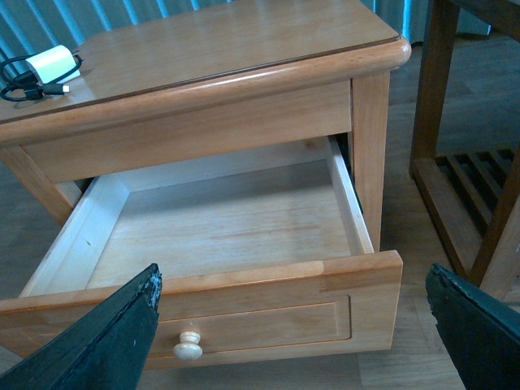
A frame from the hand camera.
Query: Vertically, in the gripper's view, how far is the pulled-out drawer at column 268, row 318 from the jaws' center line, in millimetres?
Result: About 149 millimeters down.
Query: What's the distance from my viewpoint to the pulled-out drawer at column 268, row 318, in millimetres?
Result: I'd say 267 millimeters.
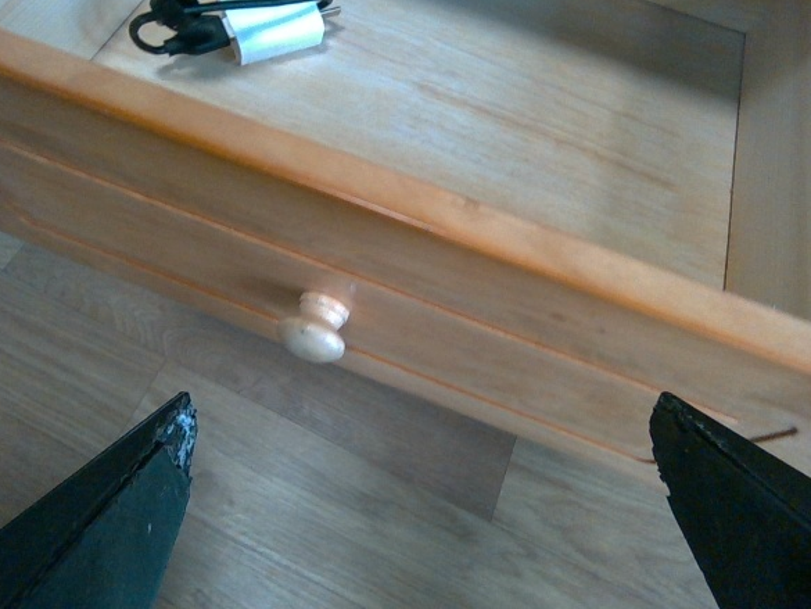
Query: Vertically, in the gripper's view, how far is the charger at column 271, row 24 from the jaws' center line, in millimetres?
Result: About 44 millimeters up.
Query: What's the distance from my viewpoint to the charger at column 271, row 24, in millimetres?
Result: I'd say 271 millimeters.
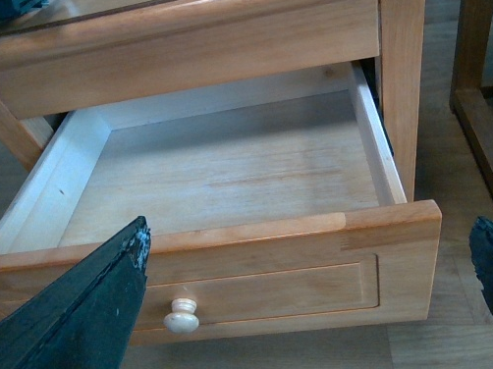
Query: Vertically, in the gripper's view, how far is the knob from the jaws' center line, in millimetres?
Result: About 175 millimeters down.
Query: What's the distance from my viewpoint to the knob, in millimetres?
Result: I'd say 273 millimeters.
